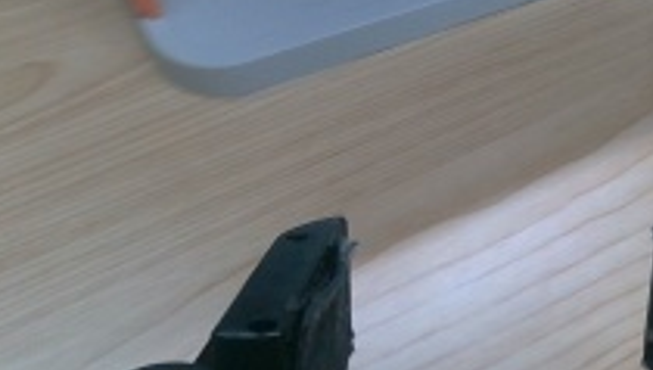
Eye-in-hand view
**Question:** How far into the scene is the spot at (296, 272), counting from the camera?
**Answer:** Around 3.4 inches.

**Question:** distance camera the spot at (35, 147)
**Answer:** Its depth is about 8.2 inches.

**Question:** Camera-wise, the spot at (35, 66) or the spot at (97, 356), which is closer?
**Answer:** the spot at (97, 356)

**Question:** From the camera, how far is the spot at (356, 275)?
**Answer:** About 7.1 inches.

